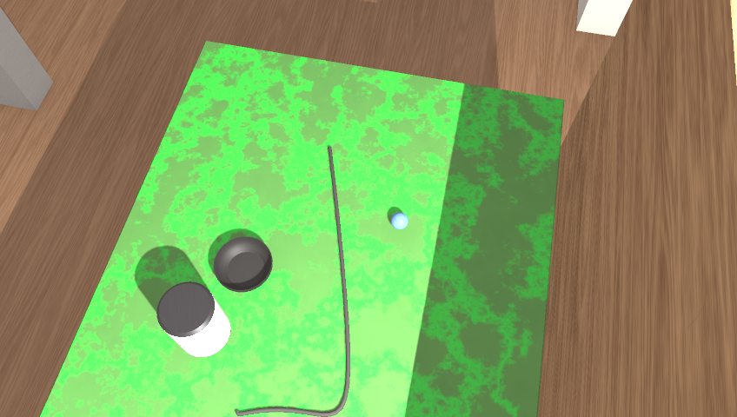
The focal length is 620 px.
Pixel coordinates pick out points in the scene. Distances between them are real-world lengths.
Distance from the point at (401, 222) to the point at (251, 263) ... 23.5 cm
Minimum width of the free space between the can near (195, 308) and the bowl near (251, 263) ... 2.8 cm
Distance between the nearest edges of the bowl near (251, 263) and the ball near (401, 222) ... 18.8 cm
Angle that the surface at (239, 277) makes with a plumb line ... 90°
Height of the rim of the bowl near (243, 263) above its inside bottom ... 2.3 cm
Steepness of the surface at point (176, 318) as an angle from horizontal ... 0°
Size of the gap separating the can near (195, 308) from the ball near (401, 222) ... 28.0 cm
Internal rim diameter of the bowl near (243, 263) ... 8.4 cm
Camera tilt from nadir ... 28°
